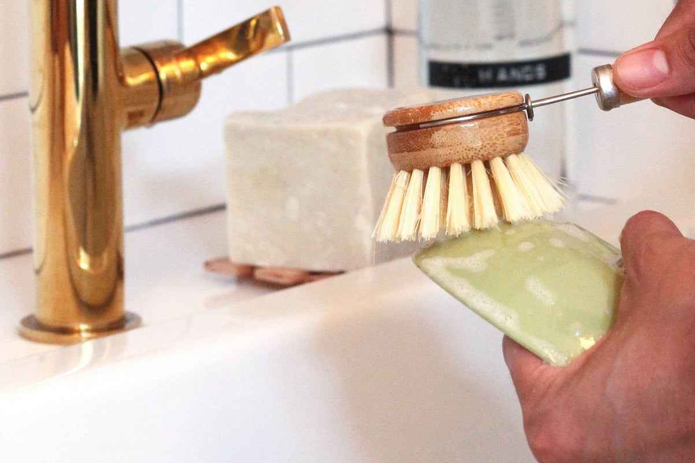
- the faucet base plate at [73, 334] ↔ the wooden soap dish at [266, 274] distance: 10.4 centimetres
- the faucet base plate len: 5.0 centimetres
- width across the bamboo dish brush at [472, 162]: 4.5 centimetres
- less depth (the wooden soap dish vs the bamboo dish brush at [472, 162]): The bamboo dish brush
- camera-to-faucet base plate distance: 80.0 centimetres
